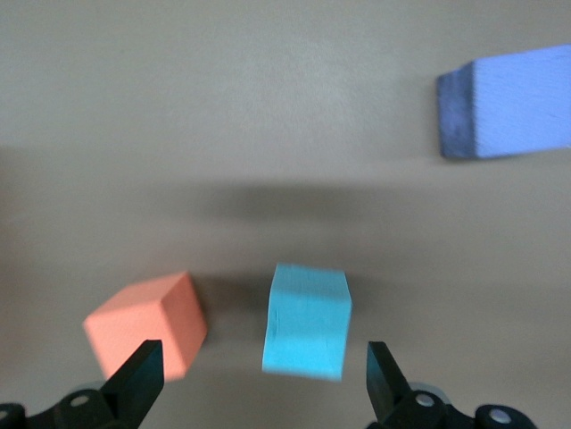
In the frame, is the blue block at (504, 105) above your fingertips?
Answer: yes
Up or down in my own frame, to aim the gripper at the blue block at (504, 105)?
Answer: up
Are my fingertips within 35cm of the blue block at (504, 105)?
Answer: yes
